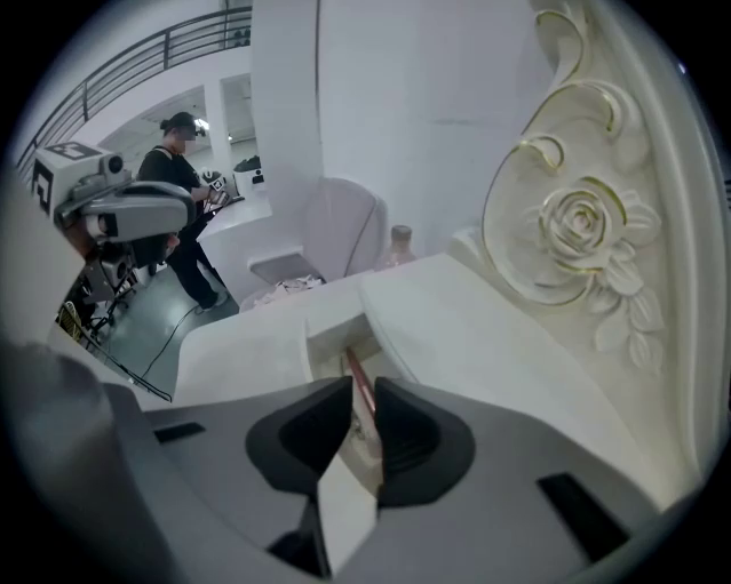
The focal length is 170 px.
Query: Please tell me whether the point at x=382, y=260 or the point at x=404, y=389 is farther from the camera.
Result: point at x=382, y=260
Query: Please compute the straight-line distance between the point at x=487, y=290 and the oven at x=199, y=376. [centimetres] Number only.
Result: no oven in view
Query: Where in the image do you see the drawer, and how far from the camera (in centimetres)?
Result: x=334, y=341, 16.8 cm
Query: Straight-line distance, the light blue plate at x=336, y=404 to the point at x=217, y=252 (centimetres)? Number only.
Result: not in this picture
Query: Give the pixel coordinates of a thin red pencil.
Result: x=365, y=392
